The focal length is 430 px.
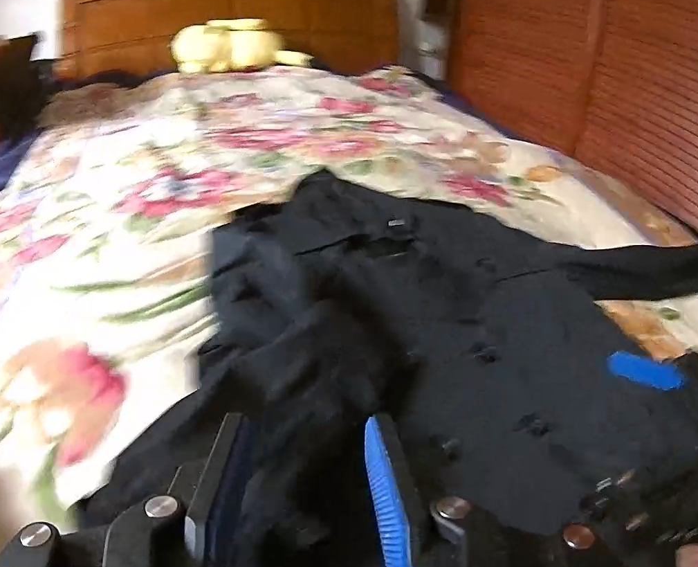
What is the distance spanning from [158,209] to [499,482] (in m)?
0.536

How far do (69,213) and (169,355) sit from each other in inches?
15.53

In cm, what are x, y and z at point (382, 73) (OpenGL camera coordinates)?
(14.3, 82.0, -152.2)

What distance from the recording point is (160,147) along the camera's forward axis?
0.784 m

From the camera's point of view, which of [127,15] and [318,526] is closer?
[318,526]

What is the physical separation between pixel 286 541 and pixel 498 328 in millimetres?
297

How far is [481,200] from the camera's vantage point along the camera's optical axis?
69.3 cm

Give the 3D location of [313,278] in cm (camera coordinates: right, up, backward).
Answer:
(-3.4, 0.5, -41.6)

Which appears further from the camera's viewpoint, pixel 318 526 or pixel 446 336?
pixel 446 336

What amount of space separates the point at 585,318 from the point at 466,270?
5.99 inches

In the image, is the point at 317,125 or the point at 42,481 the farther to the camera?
the point at 317,125

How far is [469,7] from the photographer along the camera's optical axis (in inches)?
52.70

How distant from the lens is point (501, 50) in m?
1.250

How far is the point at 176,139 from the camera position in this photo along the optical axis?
835mm

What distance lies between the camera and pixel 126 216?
1.766 feet

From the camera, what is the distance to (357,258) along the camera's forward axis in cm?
47.1

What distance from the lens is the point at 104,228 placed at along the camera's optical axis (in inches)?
20.17

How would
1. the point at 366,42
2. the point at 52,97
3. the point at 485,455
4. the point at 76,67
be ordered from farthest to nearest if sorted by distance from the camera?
1. the point at 366,42
2. the point at 76,67
3. the point at 52,97
4. the point at 485,455

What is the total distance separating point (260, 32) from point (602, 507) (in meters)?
1.558

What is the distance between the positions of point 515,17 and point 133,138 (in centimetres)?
121.8

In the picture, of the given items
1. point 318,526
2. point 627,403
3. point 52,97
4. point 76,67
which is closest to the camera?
point 318,526

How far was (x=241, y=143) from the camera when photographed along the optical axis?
83.6 cm

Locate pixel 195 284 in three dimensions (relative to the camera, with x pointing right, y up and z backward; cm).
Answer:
(-16.0, 0.0, -42.5)
